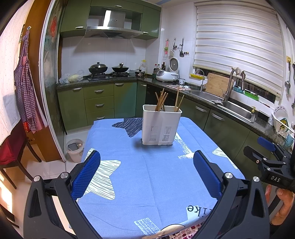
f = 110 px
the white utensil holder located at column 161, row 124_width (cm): 14
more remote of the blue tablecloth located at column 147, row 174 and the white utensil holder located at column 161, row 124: white utensil holder
